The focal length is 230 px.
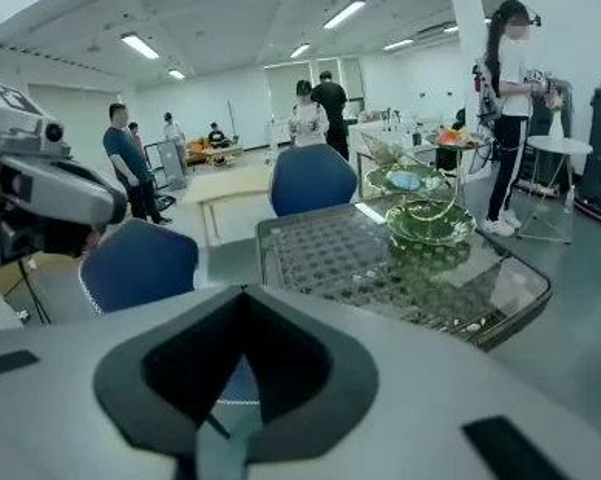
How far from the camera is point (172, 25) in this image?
2089 mm

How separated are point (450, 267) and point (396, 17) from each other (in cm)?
538.5

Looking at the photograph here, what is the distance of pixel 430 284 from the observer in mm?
520

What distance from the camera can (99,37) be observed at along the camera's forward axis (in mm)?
1569

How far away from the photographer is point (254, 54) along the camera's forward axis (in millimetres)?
3960

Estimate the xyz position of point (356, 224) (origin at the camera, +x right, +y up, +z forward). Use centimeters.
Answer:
(18.2, 4.7, 77.5)

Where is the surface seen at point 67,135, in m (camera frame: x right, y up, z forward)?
(-3.800, 1.498, 2.340)

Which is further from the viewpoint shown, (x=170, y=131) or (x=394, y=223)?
(x=170, y=131)

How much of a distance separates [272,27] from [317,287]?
4518mm

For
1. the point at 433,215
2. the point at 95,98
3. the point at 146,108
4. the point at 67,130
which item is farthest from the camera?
the point at 146,108

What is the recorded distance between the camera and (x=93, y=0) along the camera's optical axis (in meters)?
0.86

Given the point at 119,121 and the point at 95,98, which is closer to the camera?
the point at 119,121

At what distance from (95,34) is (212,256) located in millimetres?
3315

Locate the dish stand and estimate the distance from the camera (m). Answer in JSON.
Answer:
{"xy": [433, 216], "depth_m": 0.639}

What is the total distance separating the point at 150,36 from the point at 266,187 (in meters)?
3.28

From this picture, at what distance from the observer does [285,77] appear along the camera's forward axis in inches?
177.04

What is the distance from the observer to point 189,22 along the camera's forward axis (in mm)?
2166

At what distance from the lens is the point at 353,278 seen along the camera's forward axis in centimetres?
57.7
